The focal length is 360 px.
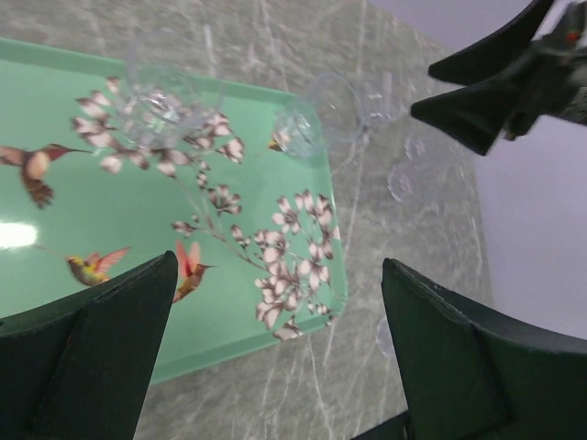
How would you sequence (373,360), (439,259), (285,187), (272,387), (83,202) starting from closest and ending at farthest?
(83,202) → (272,387) → (285,187) → (373,360) → (439,259)

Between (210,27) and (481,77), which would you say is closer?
(481,77)

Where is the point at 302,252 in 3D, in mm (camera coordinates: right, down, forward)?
(13, 39, 466)

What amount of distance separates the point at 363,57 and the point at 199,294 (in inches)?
19.16

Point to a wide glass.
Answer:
(158, 90)

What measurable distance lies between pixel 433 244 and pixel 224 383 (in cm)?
45.6

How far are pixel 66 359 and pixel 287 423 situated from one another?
0.403 m

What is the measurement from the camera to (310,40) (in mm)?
541

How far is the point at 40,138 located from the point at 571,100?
439mm

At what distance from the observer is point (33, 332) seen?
7.0cm

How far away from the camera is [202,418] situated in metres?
0.362

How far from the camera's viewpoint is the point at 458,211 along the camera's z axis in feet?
2.414

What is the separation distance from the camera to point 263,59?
18.92 inches

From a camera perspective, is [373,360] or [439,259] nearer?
[373,360]

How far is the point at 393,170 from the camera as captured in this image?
62.1 centimetres

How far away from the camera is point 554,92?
0.272 m

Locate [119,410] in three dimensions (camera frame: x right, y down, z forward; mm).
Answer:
(-50, 54, 103)

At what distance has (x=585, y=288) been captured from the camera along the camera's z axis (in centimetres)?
67.4
